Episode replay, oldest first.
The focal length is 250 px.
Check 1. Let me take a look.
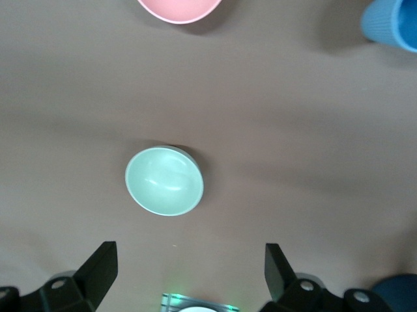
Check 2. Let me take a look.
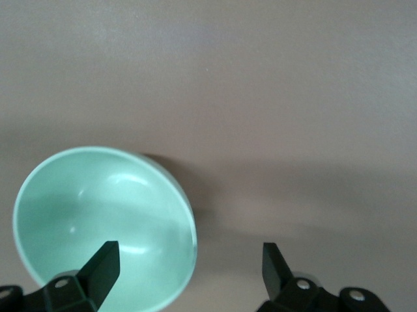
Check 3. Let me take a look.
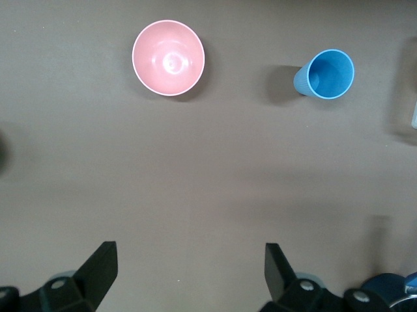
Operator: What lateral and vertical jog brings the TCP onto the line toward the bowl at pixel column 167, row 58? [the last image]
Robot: 0.071m left, 0.218m up
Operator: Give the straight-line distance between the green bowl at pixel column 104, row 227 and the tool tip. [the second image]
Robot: 0.110m
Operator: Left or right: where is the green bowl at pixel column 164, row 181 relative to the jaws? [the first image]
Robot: left
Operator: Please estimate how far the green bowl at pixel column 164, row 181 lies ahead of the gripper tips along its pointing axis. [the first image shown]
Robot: 0.325m
